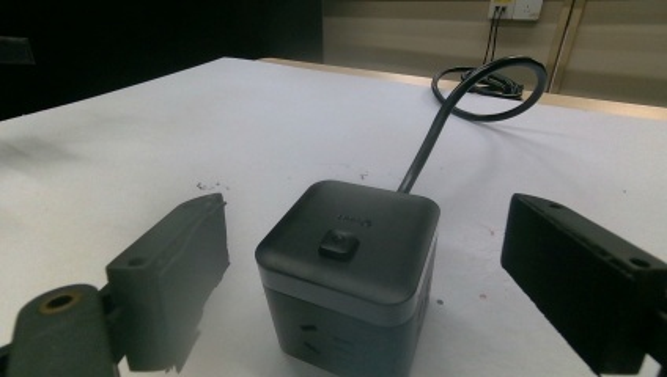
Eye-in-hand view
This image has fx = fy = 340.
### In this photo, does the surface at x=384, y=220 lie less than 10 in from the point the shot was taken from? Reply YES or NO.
YES

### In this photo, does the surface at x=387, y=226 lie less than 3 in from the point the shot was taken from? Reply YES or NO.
NO

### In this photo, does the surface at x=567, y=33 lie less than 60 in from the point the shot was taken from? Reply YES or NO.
YES

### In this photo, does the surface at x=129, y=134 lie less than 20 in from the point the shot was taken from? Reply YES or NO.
YES

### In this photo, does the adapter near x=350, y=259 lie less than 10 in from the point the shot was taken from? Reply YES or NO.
YES

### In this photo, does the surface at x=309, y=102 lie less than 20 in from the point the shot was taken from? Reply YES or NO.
YES

